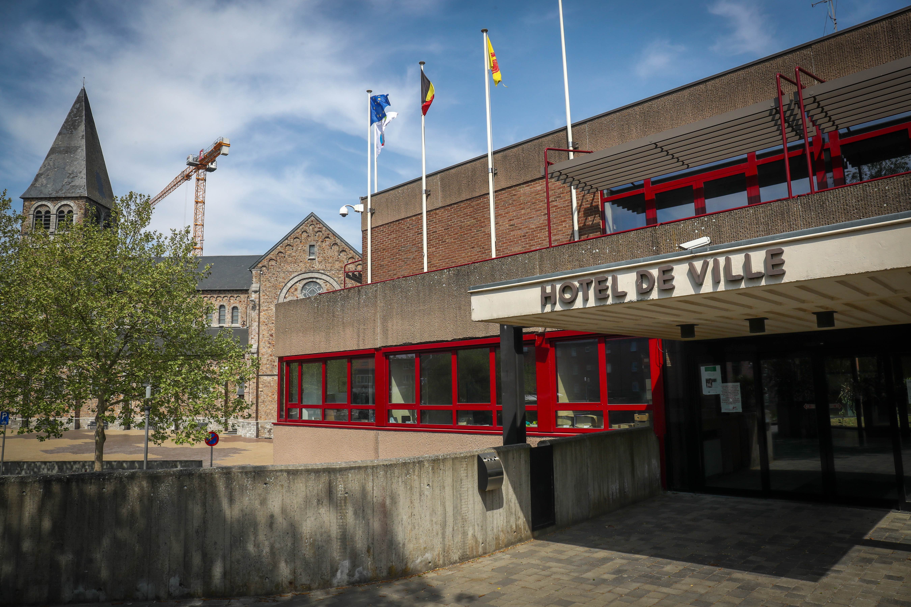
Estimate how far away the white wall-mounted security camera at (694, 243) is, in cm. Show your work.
Opposite edges: (680, 247), (710, 238)
Real span ≈ 30.2 cm
Apparent span = √((710 - 680)² + (247 - 238)²) = 31 px
Focal length ≈ 600 px
Depth = focal length · real span / apparent span = 600 · 30.2 / 31 = 584.5 cm
